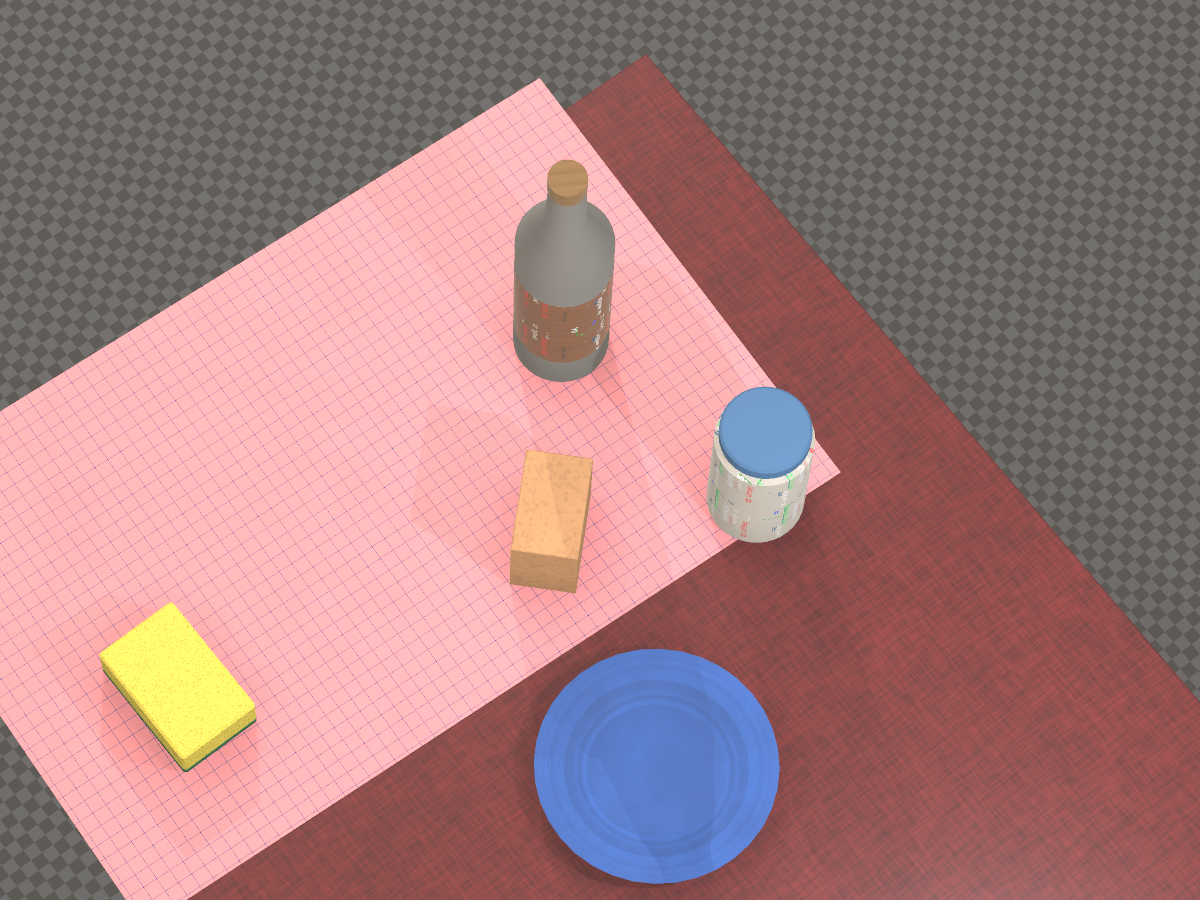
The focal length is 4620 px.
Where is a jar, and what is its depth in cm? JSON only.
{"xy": [760, 464], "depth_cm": 346.2}
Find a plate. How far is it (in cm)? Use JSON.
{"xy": [656, 766], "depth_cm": 352.7}
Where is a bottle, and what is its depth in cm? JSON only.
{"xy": [563, 279], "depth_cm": 346.4}
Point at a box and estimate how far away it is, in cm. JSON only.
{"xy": [550, 521], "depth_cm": 351.7}
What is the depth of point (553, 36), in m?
4.455
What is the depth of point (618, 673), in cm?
354.2
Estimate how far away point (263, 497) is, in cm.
360.2
